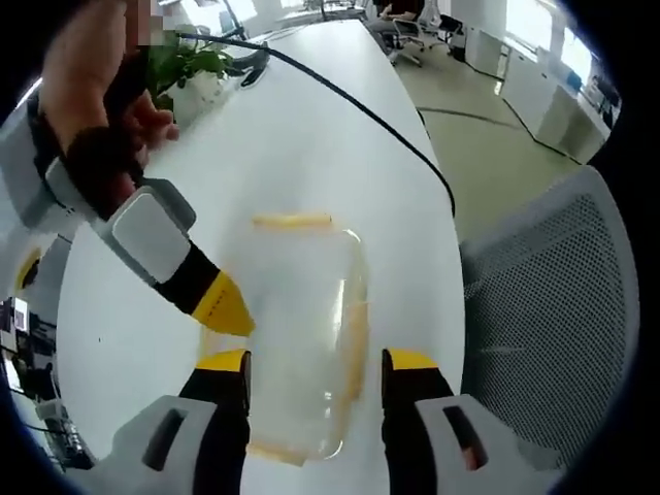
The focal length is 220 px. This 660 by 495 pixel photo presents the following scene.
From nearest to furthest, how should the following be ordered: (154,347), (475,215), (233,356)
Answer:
(233,356) < (154,347) < (475,215)

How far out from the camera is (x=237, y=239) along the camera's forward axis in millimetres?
253

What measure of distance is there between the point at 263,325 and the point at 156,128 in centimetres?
19.7

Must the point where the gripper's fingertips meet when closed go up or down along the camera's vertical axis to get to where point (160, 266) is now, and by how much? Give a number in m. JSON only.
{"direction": "up", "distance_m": 0.044}

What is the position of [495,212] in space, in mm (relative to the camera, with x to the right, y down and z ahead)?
(981, -215, 972)

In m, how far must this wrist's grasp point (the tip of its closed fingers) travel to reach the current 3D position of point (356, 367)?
0.09

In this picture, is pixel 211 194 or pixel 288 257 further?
pixel 211 194

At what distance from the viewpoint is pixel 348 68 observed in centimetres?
40.3

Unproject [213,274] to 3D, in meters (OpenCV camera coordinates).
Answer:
(-0.050, 0.011, 0.090)

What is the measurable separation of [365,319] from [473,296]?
127 mm

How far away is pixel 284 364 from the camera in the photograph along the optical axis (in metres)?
0.19

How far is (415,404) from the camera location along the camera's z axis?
0.06 m

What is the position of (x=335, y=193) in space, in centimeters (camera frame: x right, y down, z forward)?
(1.2, -6.8, 25.7)

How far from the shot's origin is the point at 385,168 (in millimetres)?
262

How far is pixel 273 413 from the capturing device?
17.1 cm

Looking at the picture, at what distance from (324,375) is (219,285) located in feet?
0.47

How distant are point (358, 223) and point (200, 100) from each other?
0.54m

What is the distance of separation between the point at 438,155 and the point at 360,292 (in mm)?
1333

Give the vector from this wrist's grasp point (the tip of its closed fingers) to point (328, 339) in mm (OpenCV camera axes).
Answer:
(5, 34, 71)

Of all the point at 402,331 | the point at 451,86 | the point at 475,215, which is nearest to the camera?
the point at 402,331

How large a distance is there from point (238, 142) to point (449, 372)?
17.57 inches

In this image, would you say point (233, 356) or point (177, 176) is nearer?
point (233, 356)

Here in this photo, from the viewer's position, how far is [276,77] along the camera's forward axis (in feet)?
1.43

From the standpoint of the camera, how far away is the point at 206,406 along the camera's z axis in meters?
0.05

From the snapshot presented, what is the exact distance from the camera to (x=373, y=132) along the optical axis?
292mm

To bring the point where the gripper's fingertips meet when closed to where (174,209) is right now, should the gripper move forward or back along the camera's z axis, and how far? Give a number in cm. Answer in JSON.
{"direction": "back", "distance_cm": 4.2}
